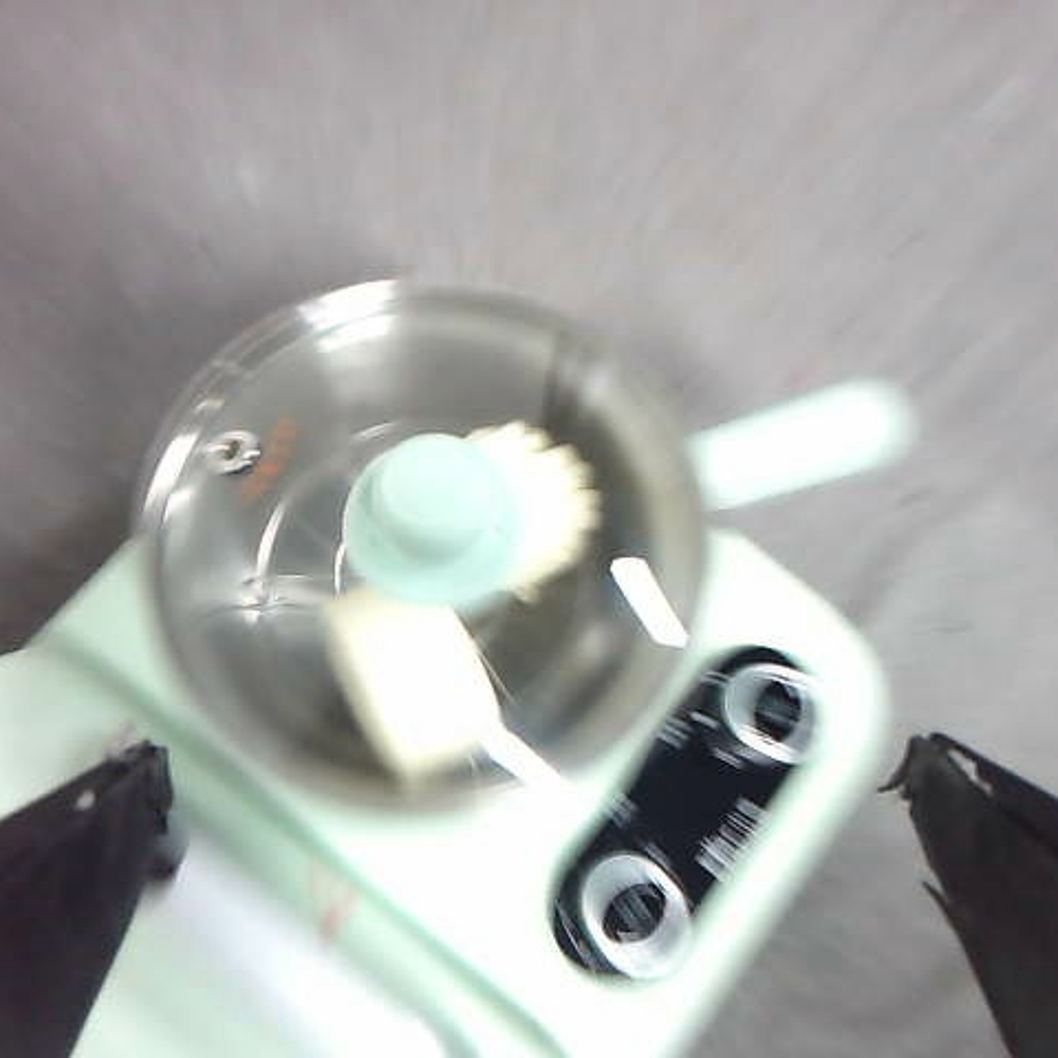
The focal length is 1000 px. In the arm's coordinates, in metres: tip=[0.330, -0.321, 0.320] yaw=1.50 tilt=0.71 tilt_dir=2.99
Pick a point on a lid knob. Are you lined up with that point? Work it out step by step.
Lid knob: pixel (435, 521)
Where the gripper would land if lowered vertically: (500, 851)
Offset right in the image ≈ -0.020 m
Offset up in the image ≈ 0.068 m
Image right, in the arm's axes = (cos(yaw), sin(yaw)) = (cos(1.50), sin(1.50)) = (0.071, 0.997)
Image up, in the arm's axes = (-sin(yaw), cos(yaw)) = (-0.997, 0.071)
Move = offset right × image right + offset up × image up = -0.020 × (0.071, 0.997) + 0.068 × (-0.997, 0.071) = (-0.069, -0.015) m
New position = tip + move = (0.330, -0.321) + (-0.069, -0.015) = (0.261, -0.336) m
Distance to move = √((-0.069)² + (-0.015)²) = 0.071 m
Lined up (within 0.02 m)? 0.071 ≥ 0.02, so no
